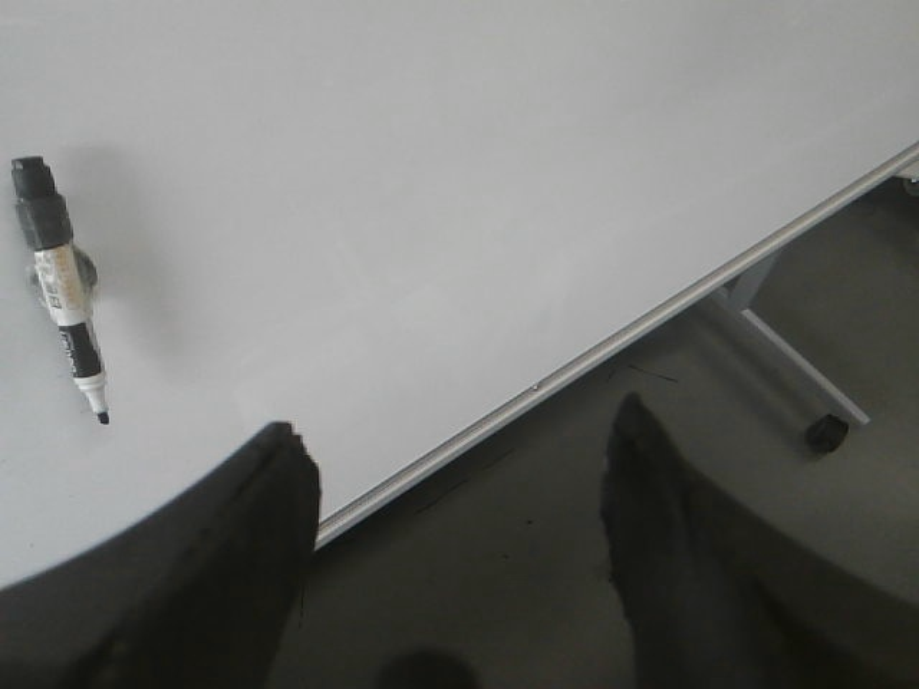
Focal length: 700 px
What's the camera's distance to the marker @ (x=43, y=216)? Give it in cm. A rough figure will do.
32 cm from the camera.
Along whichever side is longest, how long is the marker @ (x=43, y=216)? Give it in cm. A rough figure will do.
It's 12 cm long.
